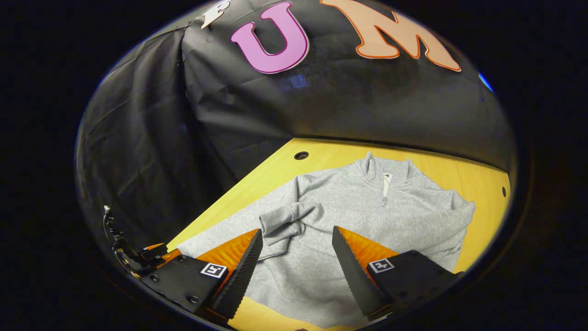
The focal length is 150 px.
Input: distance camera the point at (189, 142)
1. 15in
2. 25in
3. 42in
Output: 2.
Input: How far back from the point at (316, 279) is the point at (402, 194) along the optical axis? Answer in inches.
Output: 3in
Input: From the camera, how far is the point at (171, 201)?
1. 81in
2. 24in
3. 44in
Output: 2.
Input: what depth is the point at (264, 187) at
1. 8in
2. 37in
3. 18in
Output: 3.
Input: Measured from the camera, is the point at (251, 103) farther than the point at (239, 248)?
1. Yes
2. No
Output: 1.
